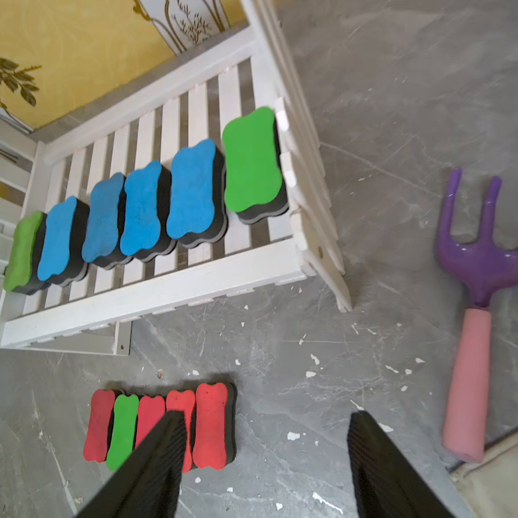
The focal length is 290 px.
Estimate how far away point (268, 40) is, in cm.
16.8
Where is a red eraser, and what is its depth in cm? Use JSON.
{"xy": [95, 448], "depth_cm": 33.2}
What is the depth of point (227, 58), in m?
0.253
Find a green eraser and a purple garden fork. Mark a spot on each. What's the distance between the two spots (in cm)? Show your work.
Green eraser: at (20, 281), depth ≈ 25.3 cm
Purple garden fork: at (490, 268), depth ≈ 24.2 cm
Gap in the image plane ≈ 40.0 cm
Depth gap = 25.3 - 24.2 = 1.1 cm
Distance = √(gap in the image plane² + depth gap²) = √(40.0² + 1.1²) = 40.0 cm
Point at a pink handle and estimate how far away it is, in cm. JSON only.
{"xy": [464, 432], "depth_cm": 20.7}
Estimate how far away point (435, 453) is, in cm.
22.7
